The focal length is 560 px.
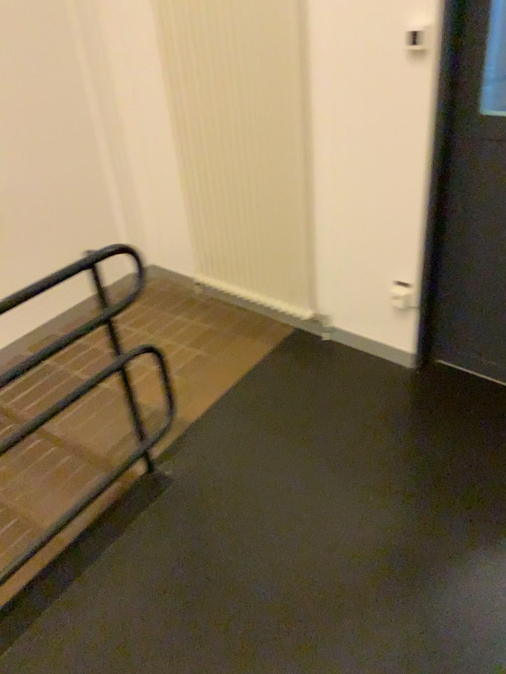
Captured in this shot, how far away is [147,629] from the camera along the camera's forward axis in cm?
156

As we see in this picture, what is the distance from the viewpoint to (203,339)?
9.18 ft

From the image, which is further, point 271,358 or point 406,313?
point 271,358

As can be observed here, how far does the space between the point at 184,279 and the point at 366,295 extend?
1266 millimetres

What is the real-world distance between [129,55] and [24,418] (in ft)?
5.89

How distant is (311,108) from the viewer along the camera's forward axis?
2.16 meters

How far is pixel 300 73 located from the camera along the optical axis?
212 cm

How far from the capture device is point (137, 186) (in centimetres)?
316

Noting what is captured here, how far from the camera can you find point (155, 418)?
2.31 m

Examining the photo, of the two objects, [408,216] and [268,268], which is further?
[268,268]

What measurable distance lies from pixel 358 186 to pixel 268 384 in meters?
0.91

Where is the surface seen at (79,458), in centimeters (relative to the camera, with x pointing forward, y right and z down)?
(234, -73, 54)

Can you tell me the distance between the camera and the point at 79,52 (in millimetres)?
2734

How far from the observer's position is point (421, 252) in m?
2.13

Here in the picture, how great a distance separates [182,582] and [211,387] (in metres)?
0.95

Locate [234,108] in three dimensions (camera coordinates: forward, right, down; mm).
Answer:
(2328, -72, -927)

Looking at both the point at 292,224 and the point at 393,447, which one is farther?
the point at 292,224

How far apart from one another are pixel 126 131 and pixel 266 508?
2.09m

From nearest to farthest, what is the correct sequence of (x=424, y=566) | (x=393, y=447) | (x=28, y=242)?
(x=424, y=566), (x=393, y=447), (x=28, y=242)

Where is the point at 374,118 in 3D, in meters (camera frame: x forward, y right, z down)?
(2.02, 0.44, -0.76)

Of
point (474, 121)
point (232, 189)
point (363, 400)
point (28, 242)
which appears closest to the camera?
point (474, 121)

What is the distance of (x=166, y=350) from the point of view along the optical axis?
2725 millimetres

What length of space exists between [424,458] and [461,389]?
451mm
